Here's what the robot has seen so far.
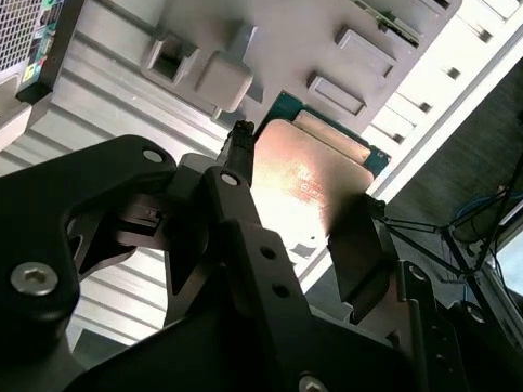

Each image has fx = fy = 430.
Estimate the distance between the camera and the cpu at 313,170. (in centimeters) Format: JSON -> {"value_cm": 14.4}
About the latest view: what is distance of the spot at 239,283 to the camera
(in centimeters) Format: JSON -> {"value_cm": 7.9}
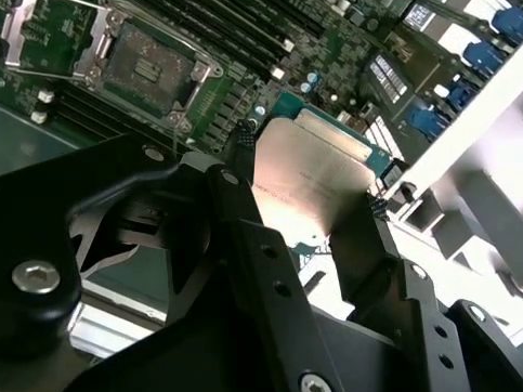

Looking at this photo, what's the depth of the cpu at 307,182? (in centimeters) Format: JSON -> {"value_cm": 14.7}
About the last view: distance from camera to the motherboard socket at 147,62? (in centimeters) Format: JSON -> {"value_cm": 34.0}
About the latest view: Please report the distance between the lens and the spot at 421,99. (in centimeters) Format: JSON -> {"value_cm": 23.9}
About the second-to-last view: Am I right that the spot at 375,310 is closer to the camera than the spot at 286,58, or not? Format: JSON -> {"value": true}
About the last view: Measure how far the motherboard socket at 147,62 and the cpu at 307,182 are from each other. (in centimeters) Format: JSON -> {"value_cm": 24.1}
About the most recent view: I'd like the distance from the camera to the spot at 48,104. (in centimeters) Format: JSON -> {"value_cm": 34.9}
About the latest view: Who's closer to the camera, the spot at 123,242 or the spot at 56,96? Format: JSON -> {"value": "spot at 123,242"}
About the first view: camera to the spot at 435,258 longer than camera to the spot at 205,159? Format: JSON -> {"value": true}
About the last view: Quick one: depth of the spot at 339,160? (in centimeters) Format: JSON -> {"value_cm": 14.4}
